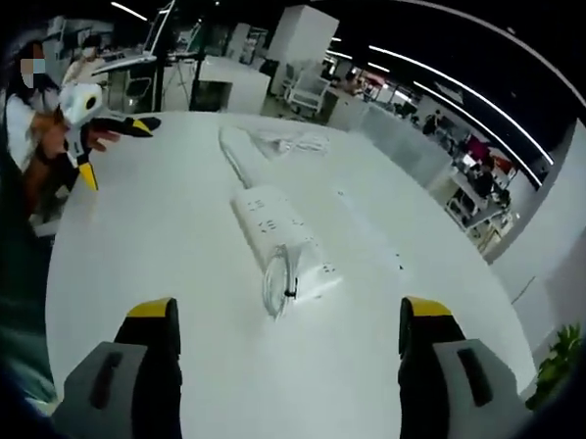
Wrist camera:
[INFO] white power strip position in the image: (268, 223)
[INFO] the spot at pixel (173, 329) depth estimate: 3.1 inches.
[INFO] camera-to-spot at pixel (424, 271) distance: 15.4 inches.
